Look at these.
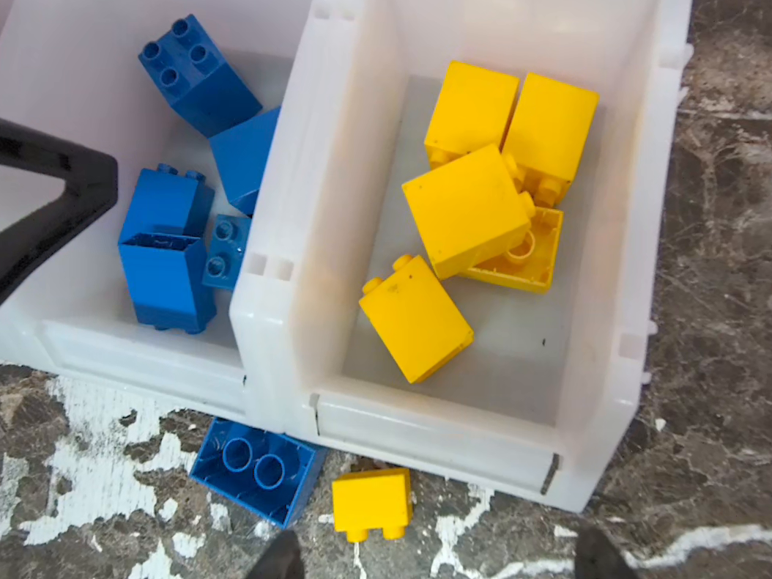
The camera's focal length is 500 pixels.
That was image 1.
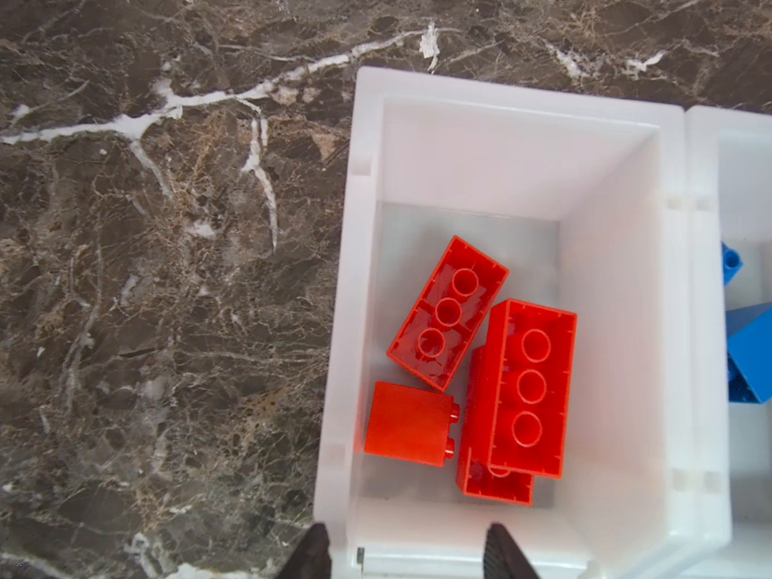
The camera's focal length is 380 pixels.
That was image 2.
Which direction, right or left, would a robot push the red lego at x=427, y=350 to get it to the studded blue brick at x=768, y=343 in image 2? right
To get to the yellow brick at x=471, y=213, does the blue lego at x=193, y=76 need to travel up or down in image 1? down
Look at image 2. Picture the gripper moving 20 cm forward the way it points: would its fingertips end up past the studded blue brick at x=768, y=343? yes
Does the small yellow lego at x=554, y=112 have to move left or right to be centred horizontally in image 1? left
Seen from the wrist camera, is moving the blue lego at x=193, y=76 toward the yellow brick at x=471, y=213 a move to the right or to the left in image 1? right
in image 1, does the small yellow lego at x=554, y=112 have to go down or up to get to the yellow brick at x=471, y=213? down
